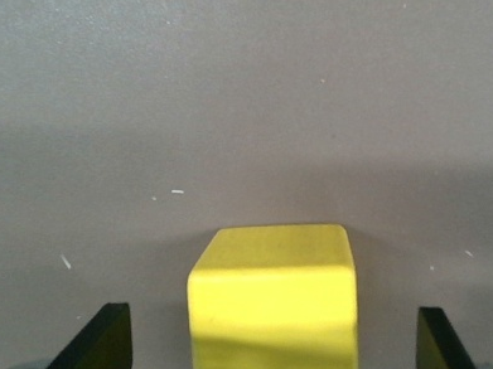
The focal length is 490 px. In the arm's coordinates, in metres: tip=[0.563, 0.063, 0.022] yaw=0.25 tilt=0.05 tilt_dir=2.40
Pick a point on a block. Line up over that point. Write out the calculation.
Block: pixel (274, 339)
Going straight down, the gripper lands at: (278, 319)
Gap right in the picture ≈ 0.000 m
Gap up in the picture ≈ 0.002 m
Picture right, in the arm's axes = (cos(yaw), sin(yaw)) = (cos(0.25), sin(0.25)) = (0.969, 0.247)
Picture up, in the arm's axes = (-sin(yaw), cos(yaw)) = (-0.247, 0.969)
Move = gap right × picture right + gap up × picture up = 0.000 × (0.969, 0.247) + 0.002 × (-0.247, 0.969) = (0.000, 0.002) m
Goal = tip + move = (0.563, 0.063) + (0.000, 0.002) = (0.563, 0.065) m
Length of the move = √(0.000² + 0.002²) = 0.002 m
Lined up before the move (within 0.02 m)? 0.002 < 0.02, so yes
